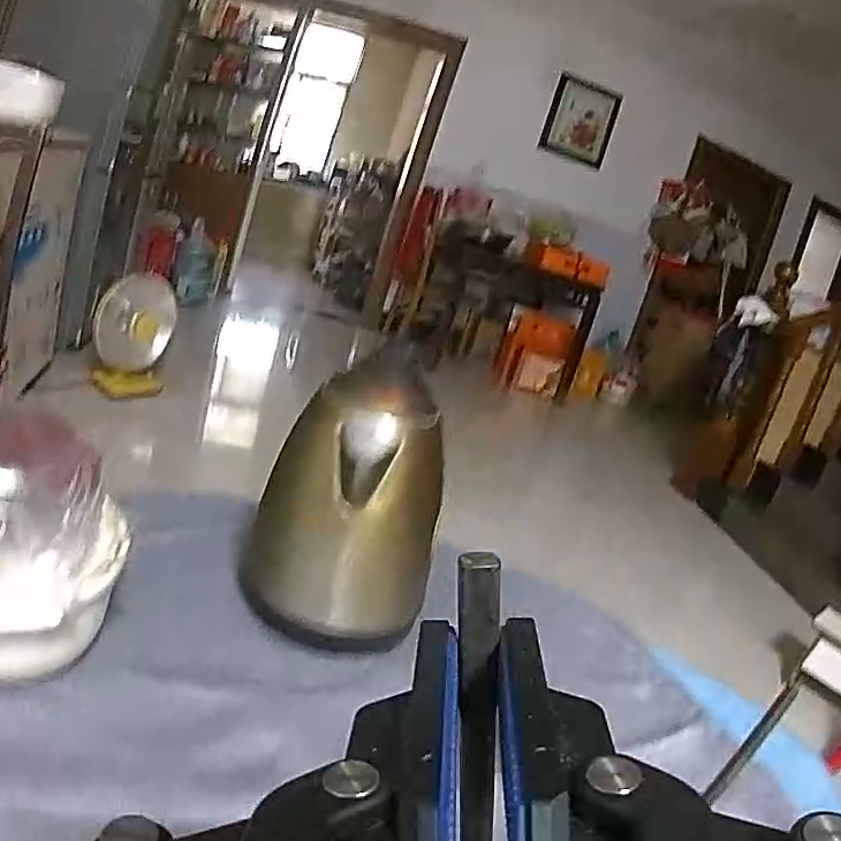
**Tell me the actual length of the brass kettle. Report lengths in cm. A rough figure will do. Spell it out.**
twenty-four centimetres

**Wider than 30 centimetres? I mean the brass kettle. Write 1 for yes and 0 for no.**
0

